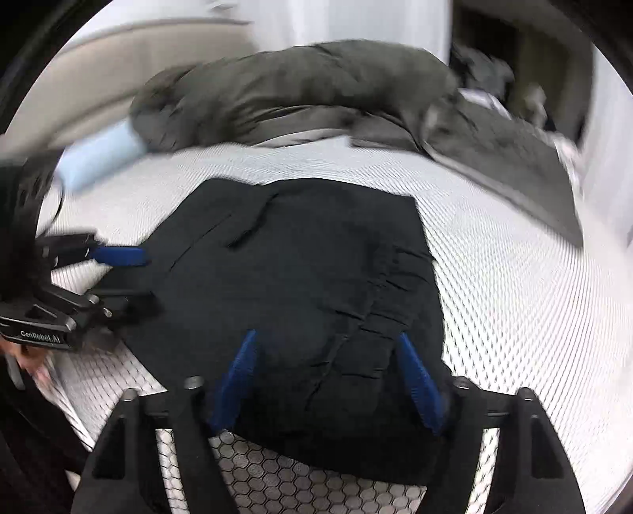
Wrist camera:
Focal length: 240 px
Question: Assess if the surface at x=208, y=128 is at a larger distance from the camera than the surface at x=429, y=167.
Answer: Yes.

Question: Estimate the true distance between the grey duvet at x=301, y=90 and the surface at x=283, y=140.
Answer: 180 mm.

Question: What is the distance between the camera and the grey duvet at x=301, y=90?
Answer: 576 mm.

